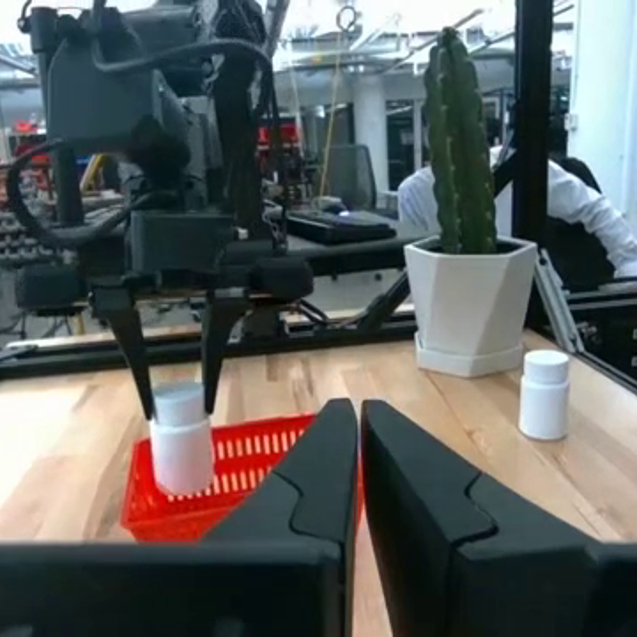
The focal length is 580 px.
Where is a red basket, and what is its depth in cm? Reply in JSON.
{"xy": [248, 445], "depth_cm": 43.2}
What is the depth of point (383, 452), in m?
0.084
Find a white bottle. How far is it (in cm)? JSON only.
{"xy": [181, 445], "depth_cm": 35.7}
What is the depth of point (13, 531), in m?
0.409
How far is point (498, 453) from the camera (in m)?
0.461
